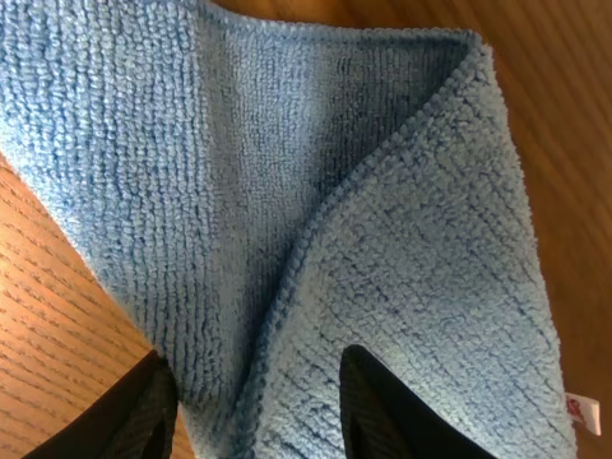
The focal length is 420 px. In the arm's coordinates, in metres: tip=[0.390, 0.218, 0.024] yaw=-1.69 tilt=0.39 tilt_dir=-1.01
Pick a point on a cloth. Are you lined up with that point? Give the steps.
Cloth: at (265, 163)
Spot straight below the gripper: (240, 360)
Gap right in the image: about 0.010 m
Gap up in the image: about 0.048 m
Image right, in the arm's axes = (cos(yaw), sin(yaw)) = (cos(-1.69), sin(-1.69)) = (-0.119, -0.993)
Image up, in the arm's axes = (-sin(yaw), cos(yaw)) = (0.993, -0.119)
Move = gap right * image right + gap up * image up = 0.010 * (-0.119, -0.993) + 0.048 * (0.993, -0.119) = (0.046, -0.016) m
New position = tip + move = (0.390, 0.218) + (0.046, -0.016) = (0.436, 0.202) m
Length of the move = sqrt(0.046^2 + (-0.016)^2) = 0.049 m
Lined up (within 0.02 m)? 0.049 >= 0.02, so no
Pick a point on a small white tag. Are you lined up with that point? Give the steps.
Small white tag: at (583, 407)
Spot straight below the gripper: (240, 360)
Gap right in the image: about 0.164 m
Gap up in the image: about -0.061 m
Image right, in the arm's axes = (cos(yaw), sin(yaw)) = (cos(-1.69), sin(-1.69)) = (-0.119, -0.993)
Image up, in the arm's axes = (-sin(yaw), cos(yaw)) = (0.993, -0.119)
Move = gap right * image right + gap up * image up = 0.164 * (-0.119, -0.993) + (-0.061) * (0.993, -0.119) = (-0.080, -0.156) m
New position = tip + move = (0.390, 0.218) + (-0.080, -0.156) = (0.310, 0.062) m
Length of the move = sqrt((-0.080)^2 + (-0.156)^2) = 0.175 m
Lined up (within 0.02 m)? 0.175 >= 0.02, so no
